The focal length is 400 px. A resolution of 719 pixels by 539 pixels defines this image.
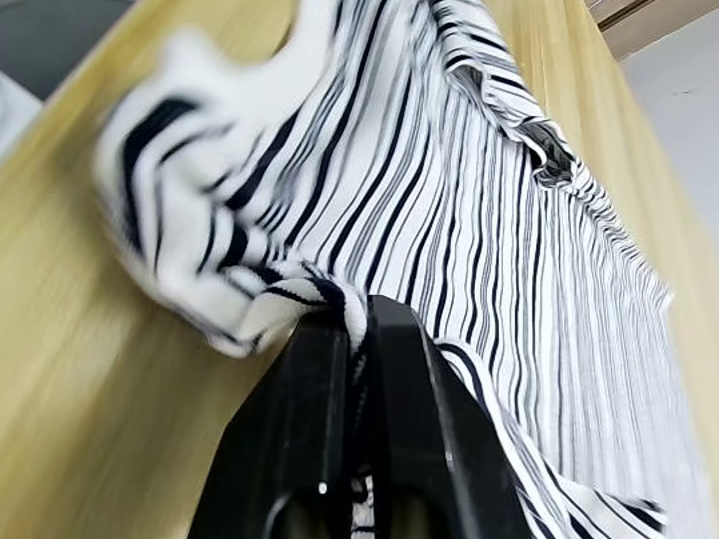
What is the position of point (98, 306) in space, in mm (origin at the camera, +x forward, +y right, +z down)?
(85, -54, 8)

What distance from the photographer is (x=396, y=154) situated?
169mm

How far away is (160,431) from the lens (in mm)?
87

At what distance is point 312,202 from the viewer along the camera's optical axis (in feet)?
0.433

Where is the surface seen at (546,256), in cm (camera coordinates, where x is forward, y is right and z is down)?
(24.8, 11.5, -0.8)

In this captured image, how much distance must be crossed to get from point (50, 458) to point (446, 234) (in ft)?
0.485

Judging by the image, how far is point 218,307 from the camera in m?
0.086

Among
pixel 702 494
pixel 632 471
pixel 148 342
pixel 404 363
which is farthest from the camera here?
pixel 702 494

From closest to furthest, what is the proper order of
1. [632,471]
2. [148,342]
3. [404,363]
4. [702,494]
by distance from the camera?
[404,363] < [148,342] < [632,471] < [702,494]

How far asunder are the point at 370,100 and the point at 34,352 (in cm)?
14.1

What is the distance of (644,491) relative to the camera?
0.244 m

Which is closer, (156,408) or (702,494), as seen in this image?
(156,408)

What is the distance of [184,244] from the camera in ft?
0.279

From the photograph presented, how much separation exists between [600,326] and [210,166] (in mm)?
278

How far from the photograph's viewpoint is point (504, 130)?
0.261 metres

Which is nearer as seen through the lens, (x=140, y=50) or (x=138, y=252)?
(x=138, y=252)

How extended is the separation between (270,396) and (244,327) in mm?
24

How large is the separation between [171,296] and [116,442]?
0.031 metres

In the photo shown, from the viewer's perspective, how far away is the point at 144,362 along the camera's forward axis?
88mm

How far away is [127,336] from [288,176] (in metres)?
0.065

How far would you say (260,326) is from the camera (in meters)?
0.087

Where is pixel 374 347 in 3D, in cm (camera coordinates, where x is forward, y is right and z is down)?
(7.4, 0.3, 1.4)
